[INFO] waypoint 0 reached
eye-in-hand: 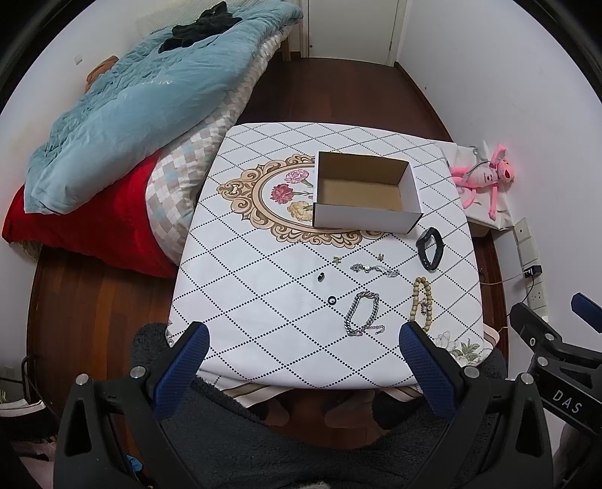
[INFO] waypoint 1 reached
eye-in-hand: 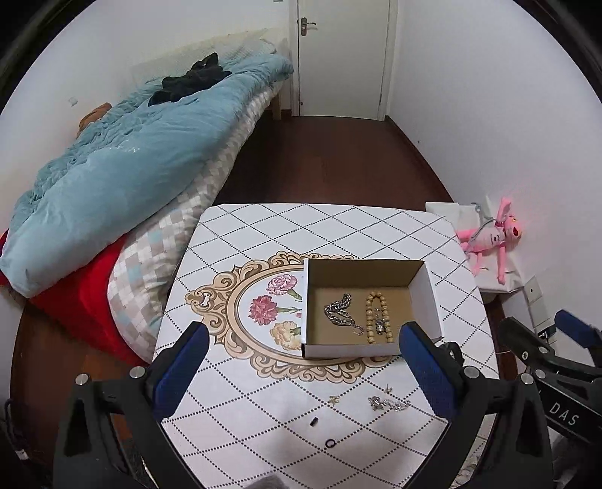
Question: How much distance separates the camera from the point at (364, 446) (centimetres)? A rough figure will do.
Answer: about 21cm

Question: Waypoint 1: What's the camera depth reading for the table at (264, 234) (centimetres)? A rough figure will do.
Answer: about 43cm

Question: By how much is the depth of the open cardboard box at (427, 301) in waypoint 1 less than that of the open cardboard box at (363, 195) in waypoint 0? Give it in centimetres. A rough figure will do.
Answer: 13cm

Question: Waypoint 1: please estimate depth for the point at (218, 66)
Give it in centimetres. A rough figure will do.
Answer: about 109cm

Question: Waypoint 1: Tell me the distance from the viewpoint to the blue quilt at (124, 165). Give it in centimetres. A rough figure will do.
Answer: about 33cm

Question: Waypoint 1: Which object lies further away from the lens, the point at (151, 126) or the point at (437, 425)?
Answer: the point at (151, 126)

